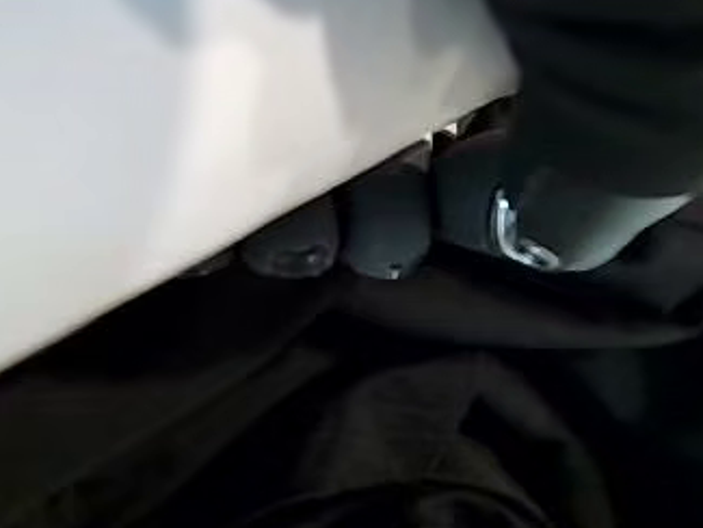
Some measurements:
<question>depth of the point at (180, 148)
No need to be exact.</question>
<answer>7 centimeters</answer>
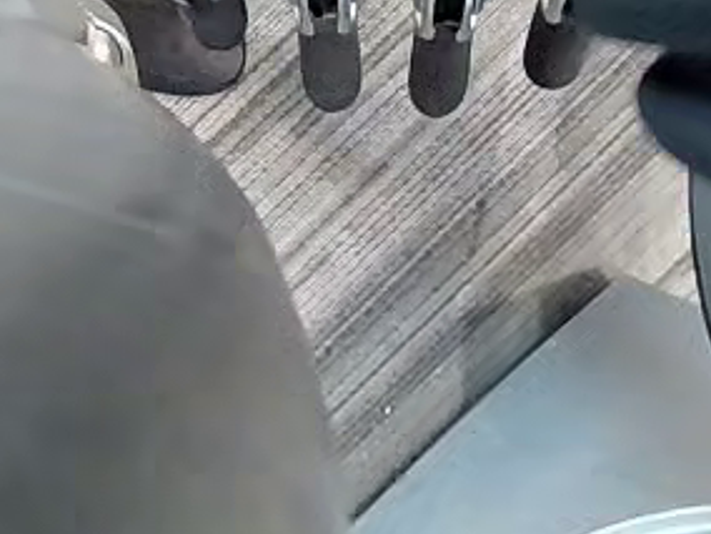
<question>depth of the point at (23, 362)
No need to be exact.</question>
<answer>12 centimeters</answer>
